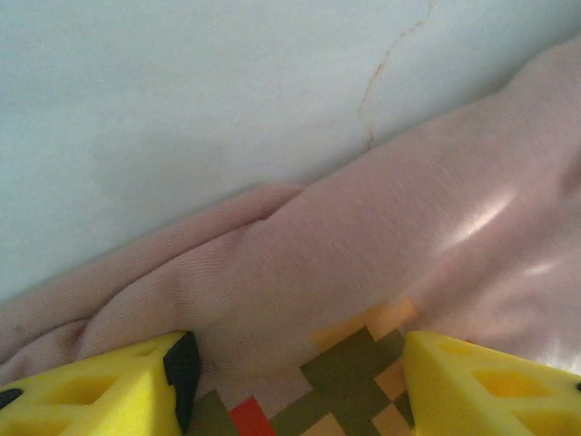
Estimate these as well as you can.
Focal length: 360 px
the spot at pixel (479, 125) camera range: 106 mm
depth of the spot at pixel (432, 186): 96 mm
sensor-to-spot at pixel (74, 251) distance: 83 mm
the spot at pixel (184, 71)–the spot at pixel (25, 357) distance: 76 mm
